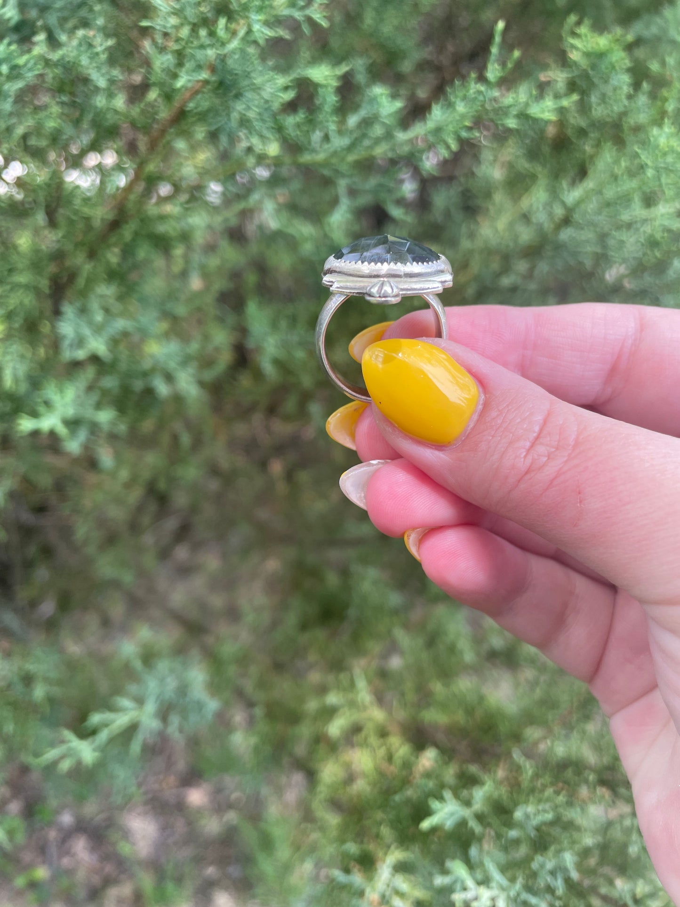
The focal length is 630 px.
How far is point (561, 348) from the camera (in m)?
0.148
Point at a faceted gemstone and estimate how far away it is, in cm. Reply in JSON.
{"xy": [387, 251], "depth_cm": 10.0}
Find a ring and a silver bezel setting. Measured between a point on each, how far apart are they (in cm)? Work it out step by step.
Ring: at (382, 286), depth ≈ 9.8 cm
Silver bezel setting: at (383, 275), depth ≈ 9.8 cm
Difference across the image ≈ 0.2 cm
Depth difference = 9.8 − 9.8 = 0.0 cm
Total distance = √(difference across the image² + depth difference²) = √(0.2² + 0.0²) = 0.2 cm
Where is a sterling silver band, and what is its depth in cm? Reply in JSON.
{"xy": [324, 327], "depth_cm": 11.4}
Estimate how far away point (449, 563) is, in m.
0.125
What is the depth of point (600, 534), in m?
0.096
